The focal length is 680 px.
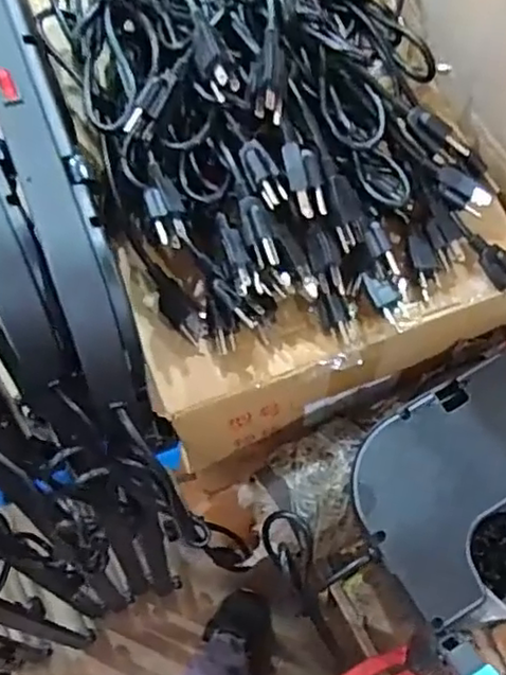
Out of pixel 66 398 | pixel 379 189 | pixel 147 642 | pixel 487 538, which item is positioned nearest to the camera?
pixel 66 398

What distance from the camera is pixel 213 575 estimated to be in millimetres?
1347

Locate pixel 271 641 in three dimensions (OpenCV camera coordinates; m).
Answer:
(0.037, 0.619, 1.297)

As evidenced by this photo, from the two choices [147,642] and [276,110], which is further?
[147,642]

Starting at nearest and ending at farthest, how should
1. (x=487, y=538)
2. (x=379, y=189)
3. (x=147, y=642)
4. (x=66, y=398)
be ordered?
1. (x=66, y=398)
2. (x=379, y=189)
3. (x=487, y=538)
4. (x=147, y=642)

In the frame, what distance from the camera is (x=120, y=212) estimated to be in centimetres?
59.7

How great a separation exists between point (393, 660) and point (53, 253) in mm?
527

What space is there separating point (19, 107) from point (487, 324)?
414 mm

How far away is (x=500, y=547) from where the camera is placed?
2.130ft

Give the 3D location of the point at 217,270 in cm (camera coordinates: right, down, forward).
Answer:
(-2.5, -4.6, 54.7)

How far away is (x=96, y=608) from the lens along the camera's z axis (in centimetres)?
123.6

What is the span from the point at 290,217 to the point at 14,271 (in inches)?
8.11

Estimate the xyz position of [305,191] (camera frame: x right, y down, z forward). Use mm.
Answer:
(42, -104, 546)

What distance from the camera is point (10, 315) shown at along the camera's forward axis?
481 millimetres

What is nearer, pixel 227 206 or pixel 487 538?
pixel 227 206

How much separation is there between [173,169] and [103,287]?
0.472ft

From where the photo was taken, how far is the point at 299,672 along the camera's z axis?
4.209ft

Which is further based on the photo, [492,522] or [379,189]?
[492,522]

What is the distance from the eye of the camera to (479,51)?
609 millimetres

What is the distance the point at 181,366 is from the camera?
56.3 centimetres

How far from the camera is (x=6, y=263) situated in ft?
1.548

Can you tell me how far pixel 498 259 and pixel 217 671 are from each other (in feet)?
2.971

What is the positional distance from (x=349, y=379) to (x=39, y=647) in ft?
3.156
